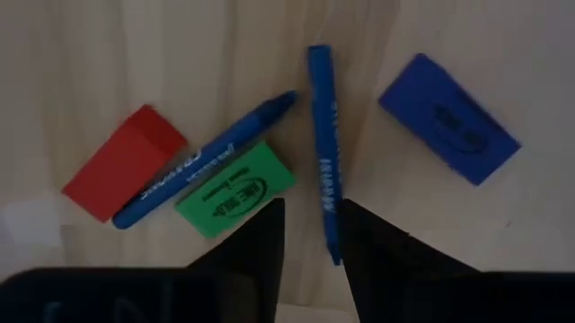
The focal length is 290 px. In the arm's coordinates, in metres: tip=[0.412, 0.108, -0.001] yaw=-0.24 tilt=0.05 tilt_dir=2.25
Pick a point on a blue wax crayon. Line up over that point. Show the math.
Blue wax crayon: at (322, 144)
Going straight down, the gripper lands at: (315, 204)
Gap right in the image ≈ 0.002 m
Gap up in the image ≈ 0.026 m
Image right, in the arm's axes = (cos(yaw), sin(yaw)) = (cos(-0.24), sin(-0.24)) = (0.971, -0.238)
Image up, in the arm's axes = (-sin(yaw), cos(yaw)) = (0.238, 0.971)
Move = gap right * image right + gap up * image up = 0.002 * (0.971, -0.238) + 0.026 * (0.238, 0.971) = (0.008, 0.025) m
Target = tip + move = (0.412, 0.108) + (0.008, 0.025) = (0.420, 0.133) m
Distance to move = sqrt(0.008^2 + 0.025^2) = 0.026 m
Lined up to begin with (within 0.02 m)? 0.026 >= 0.02, so no
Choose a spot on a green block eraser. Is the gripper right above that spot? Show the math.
Green block eraser: at (235, 189)
Going straight down, the gripper lands at: (315, 204)
Gap right in the image ≈ -0.030 m
Gap up in the image ≈ 0.009 m
Image right, in the arm's axes = (cos(yaw), sin(yaw)) = (cos(-0.24), sin(-0.24)) = (0.971, -0.238)
Image up, in the arm's axes = (-sin(yaw), cos(yaw)) = (0.238, 0.971)
Move = gap right * image right + gap up * image up = -0.030 * (0.971, -0.238) + 0.009 * (0.238, 0.971) = (-0.027, 0.016) m
Target = tip + move = (0.412, 0.108) + (-0.027, 0.016) = (0.385, 0.124) m
Distance to move = sqrt((-0.027)^2 + 0.016^2) = 0.031 m
Lined up (within 0.02 m)? 0.031 >= 0.02, so no
